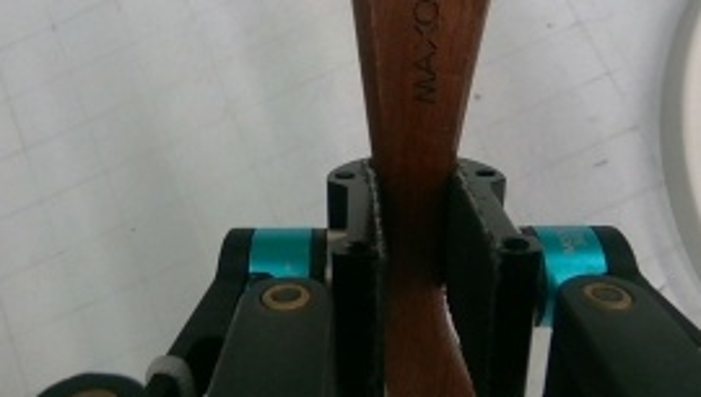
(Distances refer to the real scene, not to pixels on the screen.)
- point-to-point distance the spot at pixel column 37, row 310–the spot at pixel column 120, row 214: 4.1 cm
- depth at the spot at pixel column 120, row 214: 18.7 cm
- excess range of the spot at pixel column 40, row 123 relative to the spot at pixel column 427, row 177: 10.5 cm
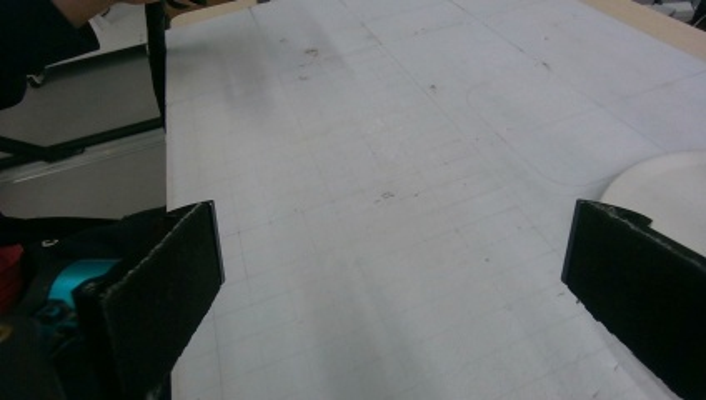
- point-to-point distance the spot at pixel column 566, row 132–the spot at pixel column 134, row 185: 126.9 cm
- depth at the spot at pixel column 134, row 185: 119.0 cm
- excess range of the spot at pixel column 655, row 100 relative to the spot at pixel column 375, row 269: 7.8 cm
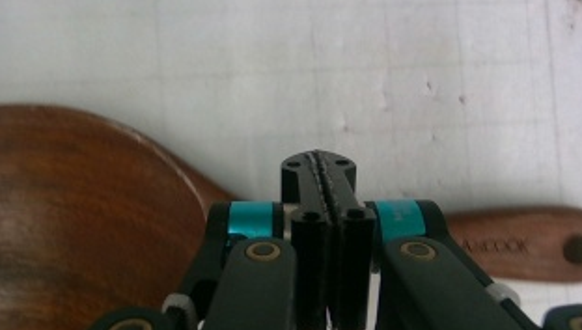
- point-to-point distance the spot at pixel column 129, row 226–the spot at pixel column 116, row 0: 6.7 cm
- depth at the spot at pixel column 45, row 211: 11.0 cm
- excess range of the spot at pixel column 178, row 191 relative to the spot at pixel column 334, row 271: 4.4 cm
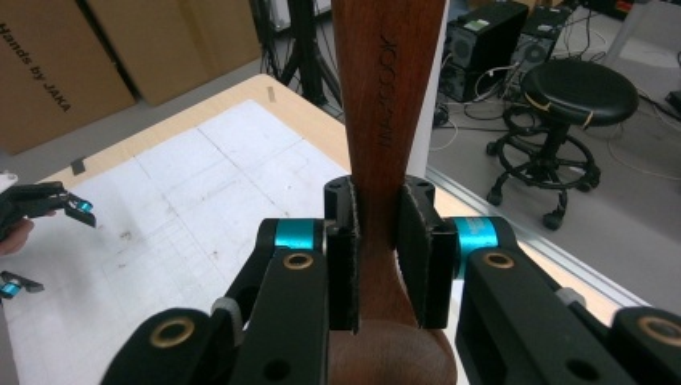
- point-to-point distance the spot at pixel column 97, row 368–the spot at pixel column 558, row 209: 136.1 cm
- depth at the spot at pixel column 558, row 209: 124.2 cm
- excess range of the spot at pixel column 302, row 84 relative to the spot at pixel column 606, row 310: 117.2 cm
